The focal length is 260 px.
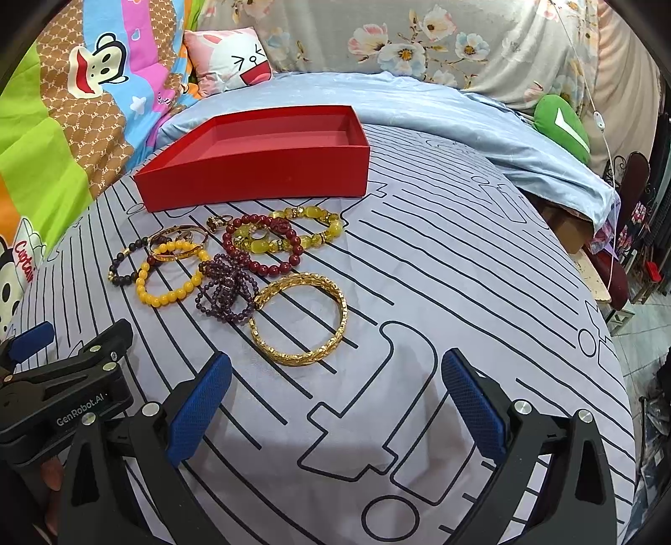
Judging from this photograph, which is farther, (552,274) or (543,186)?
(543,186)

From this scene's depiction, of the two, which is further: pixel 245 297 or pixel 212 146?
pixel 212 146

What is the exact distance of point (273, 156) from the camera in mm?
196

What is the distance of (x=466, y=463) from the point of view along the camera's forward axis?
0.092 meters

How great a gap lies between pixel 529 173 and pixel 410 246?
48.4 centimetres

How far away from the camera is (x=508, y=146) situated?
16.23 inches

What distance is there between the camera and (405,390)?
12.1 centimetres

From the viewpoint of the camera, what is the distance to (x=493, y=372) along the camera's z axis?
12.3 centimetres

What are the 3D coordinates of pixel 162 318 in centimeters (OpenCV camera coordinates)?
(-11.7, 2.4, 14.5)

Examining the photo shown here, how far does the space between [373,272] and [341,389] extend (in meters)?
0.082

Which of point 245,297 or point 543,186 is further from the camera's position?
point 543,186

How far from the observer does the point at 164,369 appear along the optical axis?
122mm

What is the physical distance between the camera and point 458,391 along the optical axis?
0.308 ft

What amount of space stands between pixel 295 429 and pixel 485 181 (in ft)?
1.116

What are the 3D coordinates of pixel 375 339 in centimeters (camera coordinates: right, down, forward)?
(2.2, 3.2, 14.1)

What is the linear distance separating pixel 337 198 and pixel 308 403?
0.181 meters

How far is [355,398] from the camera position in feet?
0.389
